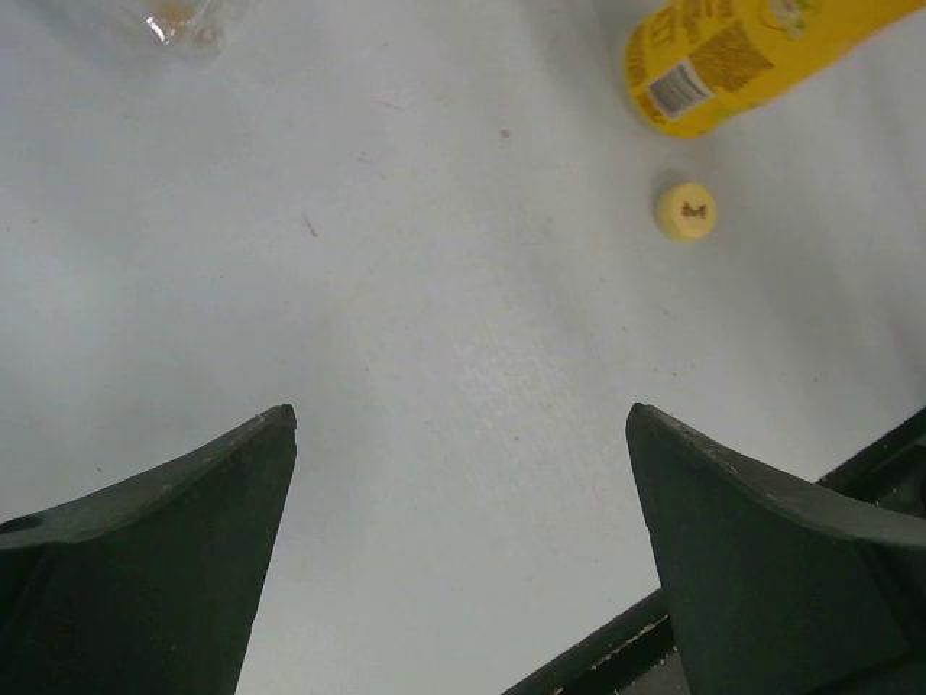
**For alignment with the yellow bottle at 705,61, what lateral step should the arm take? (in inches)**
4.2 to the right

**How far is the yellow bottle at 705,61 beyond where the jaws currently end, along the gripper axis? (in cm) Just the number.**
17.3

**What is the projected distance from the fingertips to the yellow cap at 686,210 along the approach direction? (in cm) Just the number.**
16.6

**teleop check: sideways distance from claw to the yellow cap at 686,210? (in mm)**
118 to the right

